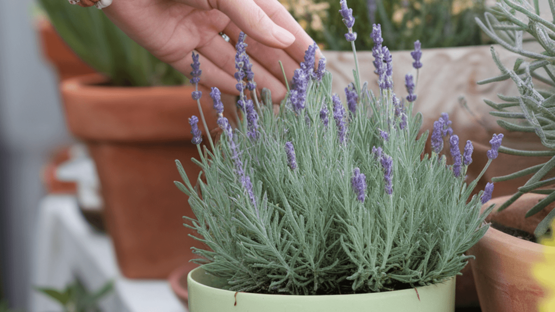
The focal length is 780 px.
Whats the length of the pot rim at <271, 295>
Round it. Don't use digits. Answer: Nineteen centimetres
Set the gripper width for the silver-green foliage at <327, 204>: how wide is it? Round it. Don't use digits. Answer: Twenty-one centimetres
